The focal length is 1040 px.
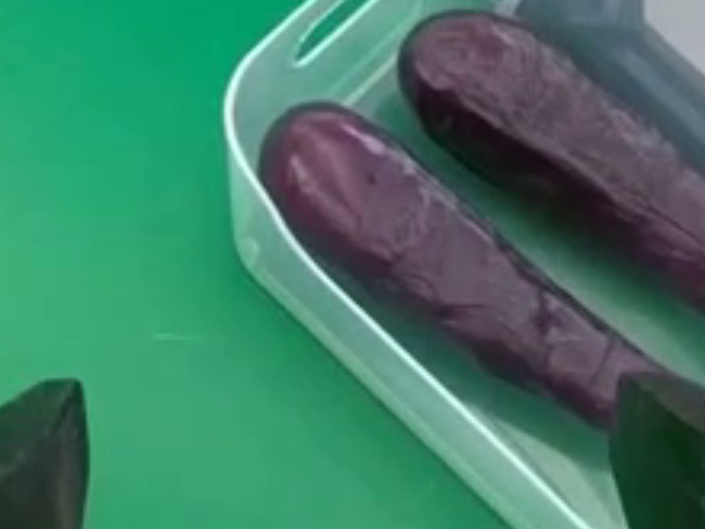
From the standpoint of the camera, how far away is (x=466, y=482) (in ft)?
1.025

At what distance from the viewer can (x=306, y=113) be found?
0.290m

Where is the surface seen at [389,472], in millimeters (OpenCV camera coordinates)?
(10, 61, 309)

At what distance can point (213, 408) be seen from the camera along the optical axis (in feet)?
0.997

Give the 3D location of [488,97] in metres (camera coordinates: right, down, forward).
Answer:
(0.038, -0.048, 0.305)

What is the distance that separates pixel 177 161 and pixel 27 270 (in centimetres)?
5.8

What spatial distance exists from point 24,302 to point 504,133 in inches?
5.91

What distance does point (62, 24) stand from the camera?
0.329 m

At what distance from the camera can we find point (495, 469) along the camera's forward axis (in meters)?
0.285

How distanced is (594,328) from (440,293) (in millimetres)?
44

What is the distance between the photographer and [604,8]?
0.333 meters

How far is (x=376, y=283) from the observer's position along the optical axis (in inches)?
11.40

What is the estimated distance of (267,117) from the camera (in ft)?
0.937

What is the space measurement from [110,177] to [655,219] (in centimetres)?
16.4
